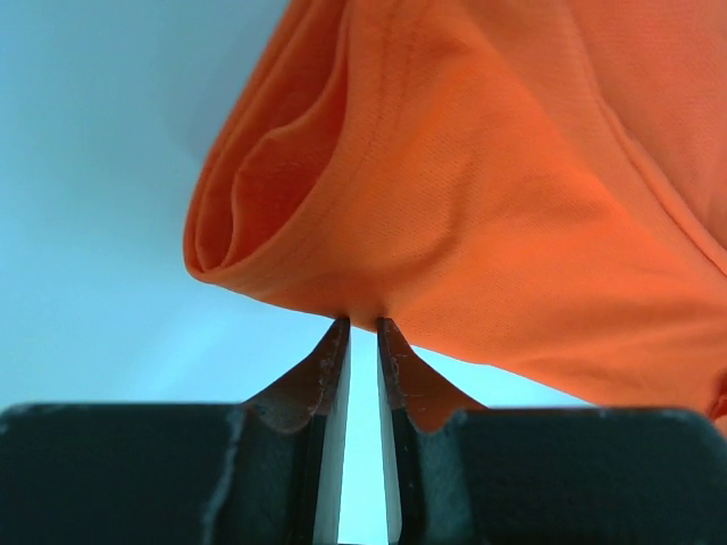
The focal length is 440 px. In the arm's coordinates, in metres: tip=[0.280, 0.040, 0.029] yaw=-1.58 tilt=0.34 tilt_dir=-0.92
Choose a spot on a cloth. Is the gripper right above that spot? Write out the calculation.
Cloth: at (493, 175)
Spot straight below the gripper: (358, 313)
Gap right in the image: about 0.047 m
Gap up in the image: about 0.044 m
Image right, in the arm's axes = (cos(yaw), sin(yaw)) = (cos(-1.58), sin(-1.58)) = (-0.009, -1.000)
Image up, in the arm's axes = (-sin(yaw), cos(yaw)) = (1.000, -0.009)
Move = gap right * image right + gap up * image up = 0.047 * (-0.009, -1.000) + 0.044 * (1.000, -0.009) = (0.044, -0.047) m
New position = tip + move = (0.280, 0.040) + (0.044, -0.047) = (0.324, -0.007) m
Distance to move = sqrt(0.044^2 + (-0.047)^2) = 0.064 m
Lined up (within 0.02 m)? 0.064 >= 0.02, so no
